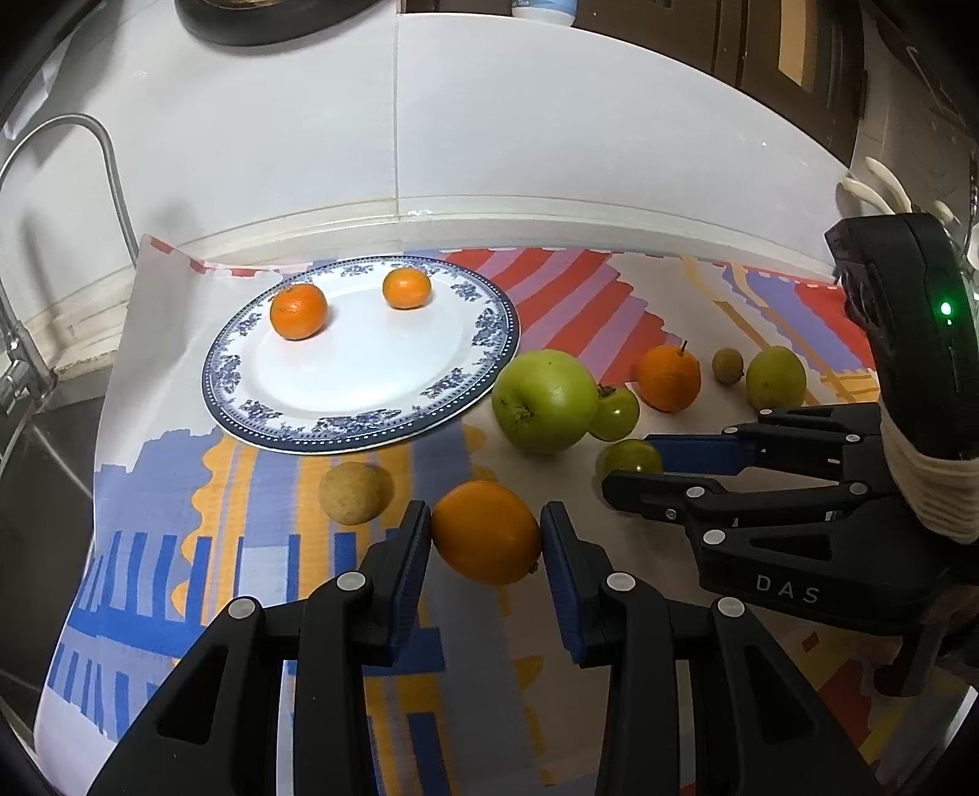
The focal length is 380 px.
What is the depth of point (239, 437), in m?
0.16
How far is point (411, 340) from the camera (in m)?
0.24
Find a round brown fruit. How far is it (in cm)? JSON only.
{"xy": [352, 493], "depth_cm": 14.4}
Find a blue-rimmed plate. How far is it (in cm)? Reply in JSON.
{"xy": [361, 429], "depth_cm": 17.5}
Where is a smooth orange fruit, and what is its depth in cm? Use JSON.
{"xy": [487, 531], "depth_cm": 10.5}
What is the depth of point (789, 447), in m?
0.12
